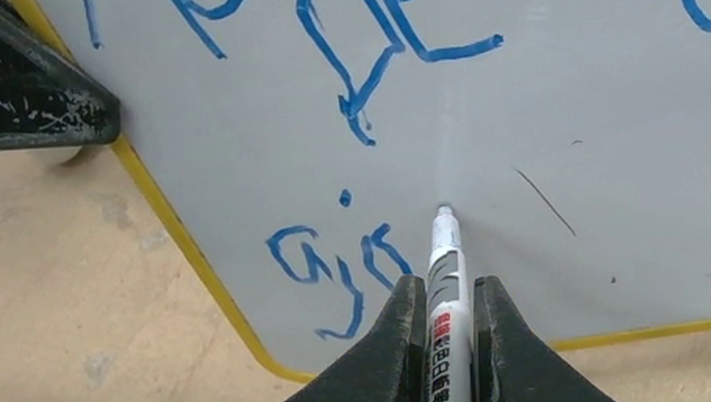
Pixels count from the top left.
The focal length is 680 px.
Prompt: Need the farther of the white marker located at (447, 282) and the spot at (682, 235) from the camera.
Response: The spot at (682, 235).

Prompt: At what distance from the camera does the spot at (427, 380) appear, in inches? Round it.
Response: About 4 in from the camera.

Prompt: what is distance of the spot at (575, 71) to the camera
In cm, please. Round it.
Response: About 17 cm from the camera.

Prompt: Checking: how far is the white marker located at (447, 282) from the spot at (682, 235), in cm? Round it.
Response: They're about 10 cm apart.

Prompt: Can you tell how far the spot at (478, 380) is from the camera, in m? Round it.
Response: I'd say 0.11 m.

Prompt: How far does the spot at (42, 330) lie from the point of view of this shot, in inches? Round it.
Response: Its depth is about 14 in.

